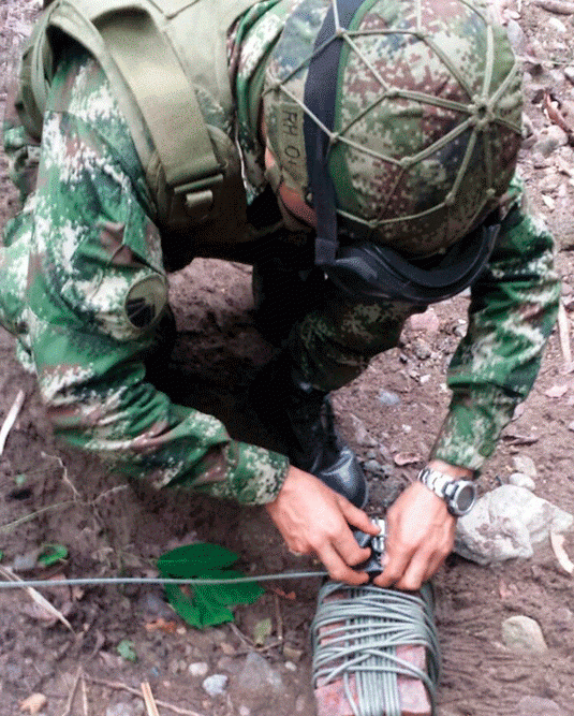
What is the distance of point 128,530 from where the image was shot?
2.72 metres

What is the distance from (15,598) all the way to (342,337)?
1.08 metres

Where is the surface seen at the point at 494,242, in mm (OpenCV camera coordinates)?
(440, -247, 2072)

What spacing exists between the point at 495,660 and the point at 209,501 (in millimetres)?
907

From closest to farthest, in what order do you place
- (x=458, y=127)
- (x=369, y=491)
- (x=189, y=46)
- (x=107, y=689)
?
(x=458, y=127)
(x=189, y=46)
(x=107, y=689)
(x=369, y=491)

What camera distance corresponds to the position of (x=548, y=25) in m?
4.47

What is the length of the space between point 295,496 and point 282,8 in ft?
3.64

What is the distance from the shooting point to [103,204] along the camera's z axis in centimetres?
196

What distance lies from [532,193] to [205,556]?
6.64ft

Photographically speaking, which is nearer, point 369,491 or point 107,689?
point 107,689

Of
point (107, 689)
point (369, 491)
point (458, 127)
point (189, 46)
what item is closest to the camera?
point (458, 127)

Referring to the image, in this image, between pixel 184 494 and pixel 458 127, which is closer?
pixel 458 127

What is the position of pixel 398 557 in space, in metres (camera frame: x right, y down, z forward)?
(0.27, 0.48, 2.35)

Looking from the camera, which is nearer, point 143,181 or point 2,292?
point 143,181

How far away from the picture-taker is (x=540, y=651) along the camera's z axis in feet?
8.58

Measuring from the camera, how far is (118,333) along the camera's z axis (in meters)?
2.04

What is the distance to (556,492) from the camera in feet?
9.71

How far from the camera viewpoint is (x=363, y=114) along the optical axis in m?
1.74

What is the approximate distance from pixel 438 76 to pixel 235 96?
1.68 feet

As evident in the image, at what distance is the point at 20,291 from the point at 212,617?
100 centimetres

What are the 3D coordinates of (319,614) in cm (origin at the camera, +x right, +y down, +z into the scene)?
(8, 64, 242)

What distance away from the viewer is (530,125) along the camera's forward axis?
4.02 m

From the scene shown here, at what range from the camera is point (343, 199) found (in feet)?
6.05
